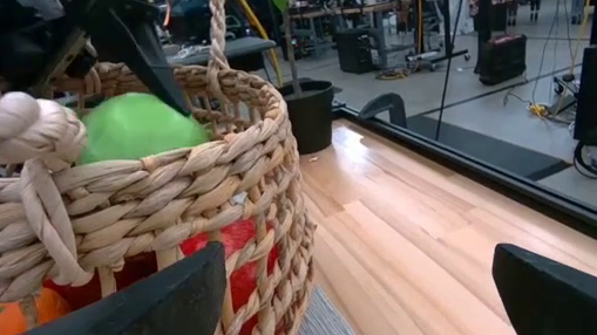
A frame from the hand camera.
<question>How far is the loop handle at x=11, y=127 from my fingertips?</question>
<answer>10 cm</answer>
